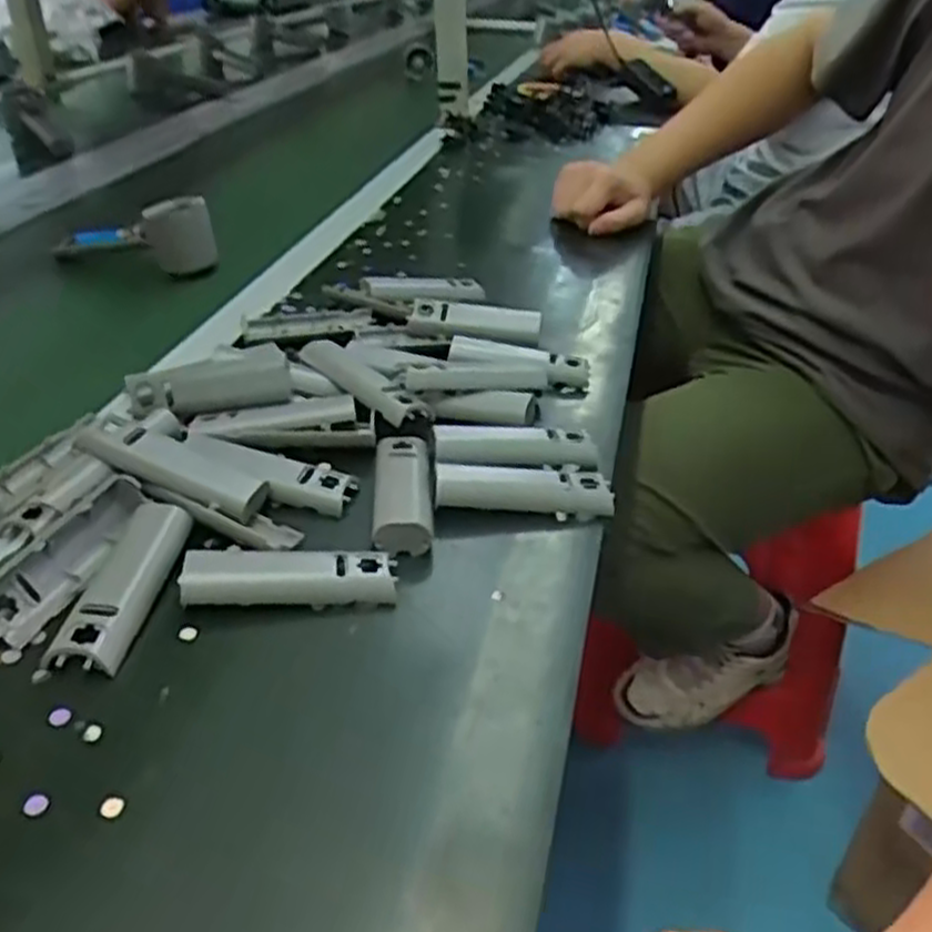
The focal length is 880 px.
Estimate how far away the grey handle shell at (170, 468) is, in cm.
49.0
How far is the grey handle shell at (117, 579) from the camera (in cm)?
43.3
